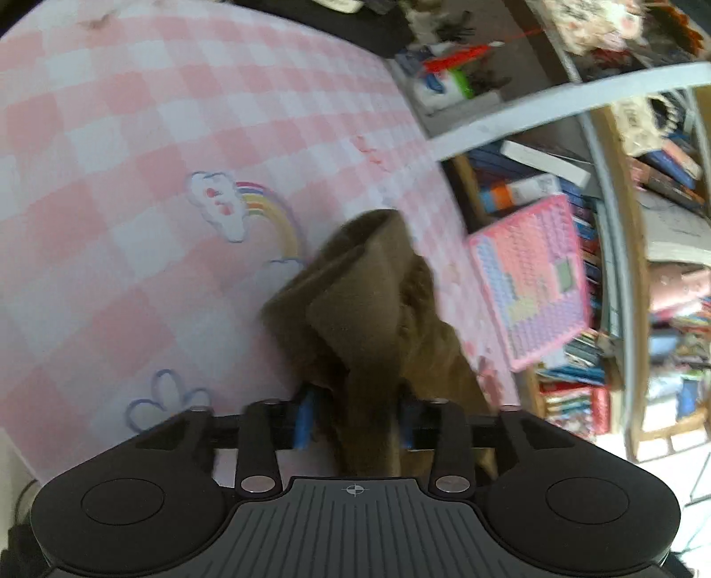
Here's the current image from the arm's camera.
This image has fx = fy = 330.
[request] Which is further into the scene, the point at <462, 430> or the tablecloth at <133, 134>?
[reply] tablecloth at <133, 134>
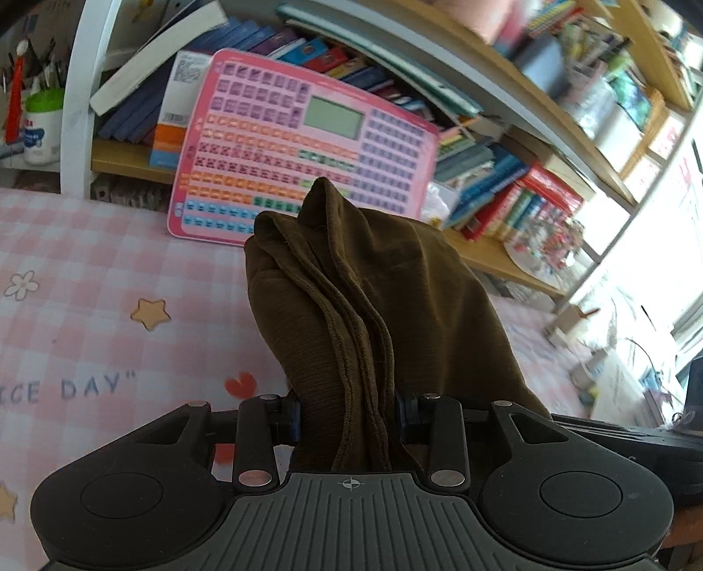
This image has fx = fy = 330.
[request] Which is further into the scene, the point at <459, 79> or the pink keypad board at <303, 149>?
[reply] point at <459, 79>
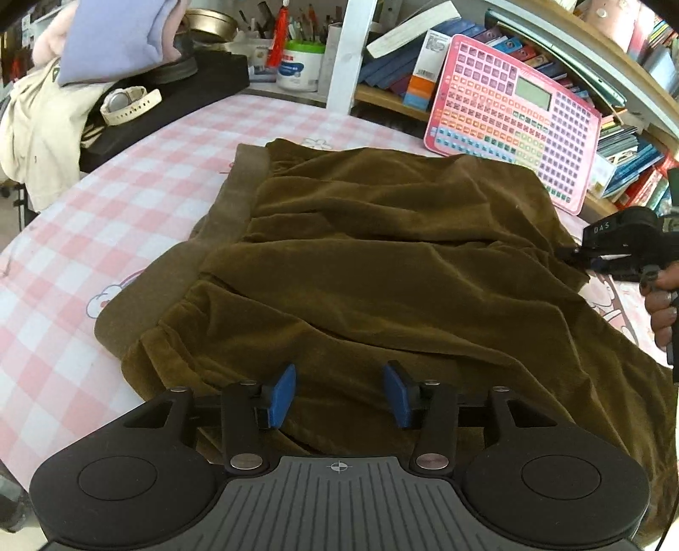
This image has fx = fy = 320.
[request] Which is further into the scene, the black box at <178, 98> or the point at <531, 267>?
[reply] black box at <178, 98>
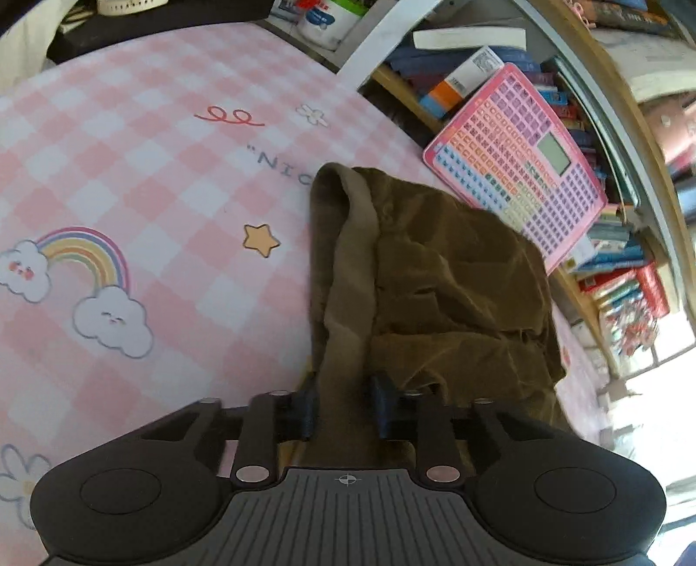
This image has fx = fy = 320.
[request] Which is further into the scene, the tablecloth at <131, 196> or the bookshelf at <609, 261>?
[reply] bookshelf
